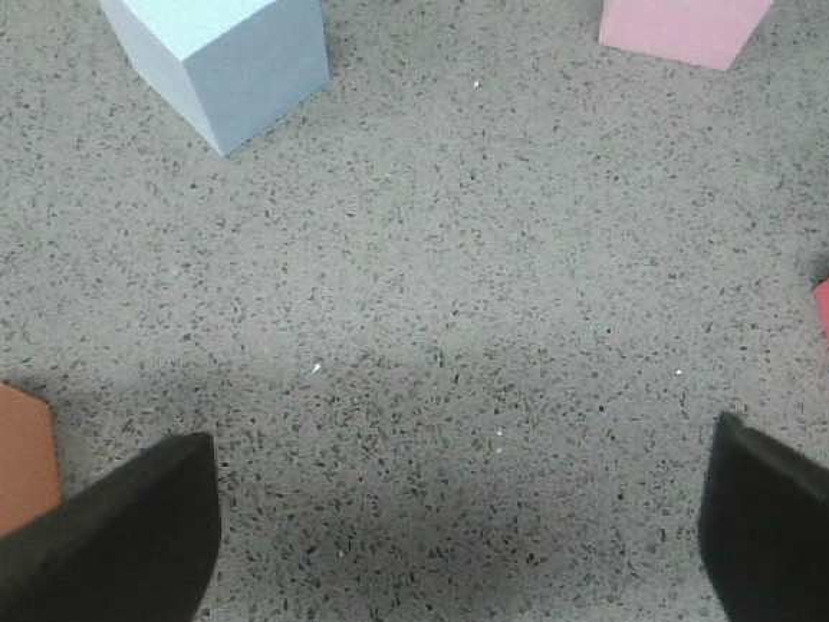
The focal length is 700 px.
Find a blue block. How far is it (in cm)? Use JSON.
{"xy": [232, 63], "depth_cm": 26.0}
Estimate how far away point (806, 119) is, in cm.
32.9
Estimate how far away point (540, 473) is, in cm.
26.3
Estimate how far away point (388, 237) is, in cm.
29.1
